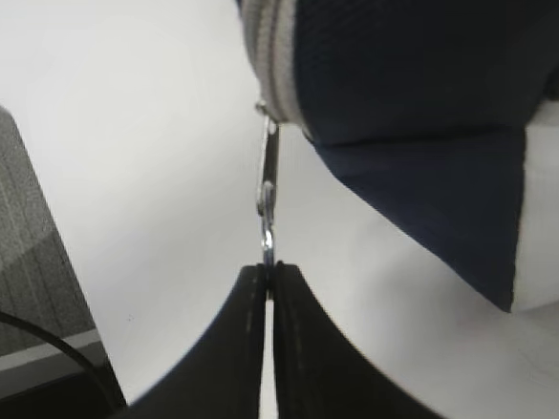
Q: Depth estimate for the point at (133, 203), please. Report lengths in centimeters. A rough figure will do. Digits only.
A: 25
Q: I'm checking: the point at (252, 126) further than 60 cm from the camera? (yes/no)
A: no
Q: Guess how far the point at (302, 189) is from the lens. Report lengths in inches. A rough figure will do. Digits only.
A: 9
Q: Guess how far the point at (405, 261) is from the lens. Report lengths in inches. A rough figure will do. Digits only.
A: 8
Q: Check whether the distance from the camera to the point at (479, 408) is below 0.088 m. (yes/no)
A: no
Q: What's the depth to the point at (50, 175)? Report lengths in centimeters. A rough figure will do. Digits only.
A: 28
